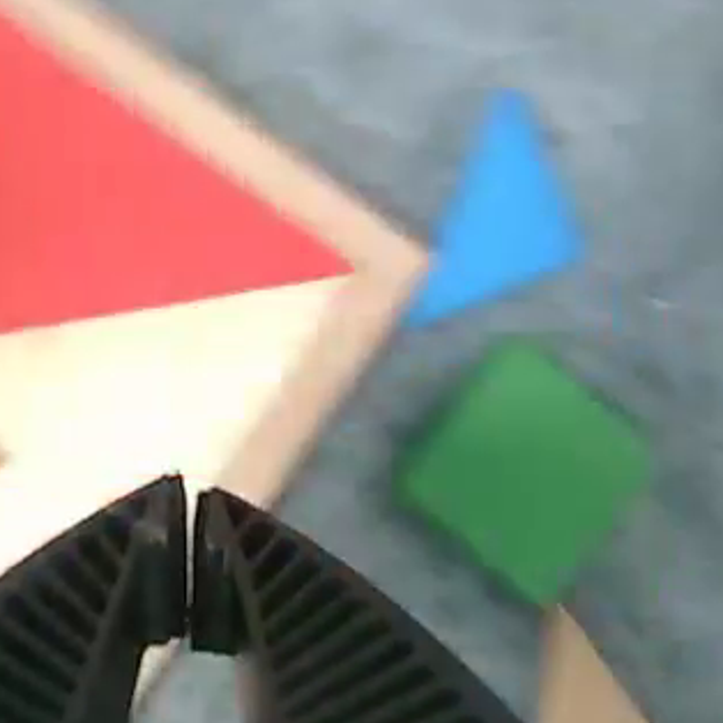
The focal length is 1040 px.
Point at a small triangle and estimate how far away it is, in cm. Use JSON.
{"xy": [503, 217], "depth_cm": 18.5}
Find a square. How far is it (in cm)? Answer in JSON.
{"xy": [521, 466], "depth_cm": 18.2}
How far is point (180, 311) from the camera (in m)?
0.18
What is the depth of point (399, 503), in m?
0.19
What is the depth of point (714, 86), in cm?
19.7
